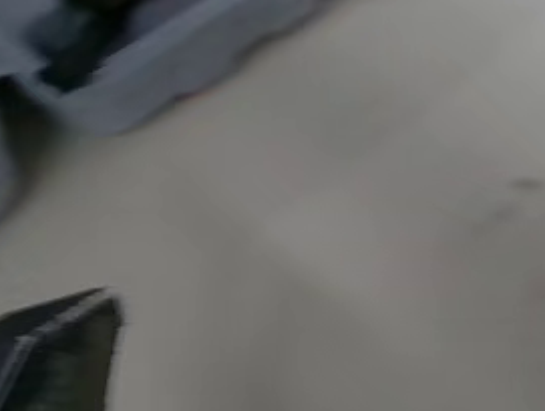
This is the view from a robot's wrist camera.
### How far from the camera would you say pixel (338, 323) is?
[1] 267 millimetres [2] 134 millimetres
[2]

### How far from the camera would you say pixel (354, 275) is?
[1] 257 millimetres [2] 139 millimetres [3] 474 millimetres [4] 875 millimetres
[2]

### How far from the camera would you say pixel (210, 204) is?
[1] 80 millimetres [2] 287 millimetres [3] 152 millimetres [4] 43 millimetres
[3]

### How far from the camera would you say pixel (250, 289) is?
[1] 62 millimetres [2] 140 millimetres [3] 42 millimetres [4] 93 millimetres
[2]

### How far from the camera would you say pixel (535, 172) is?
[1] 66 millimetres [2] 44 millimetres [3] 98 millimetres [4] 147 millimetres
[4]

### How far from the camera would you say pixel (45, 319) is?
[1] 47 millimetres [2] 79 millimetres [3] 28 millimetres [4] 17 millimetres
[2]

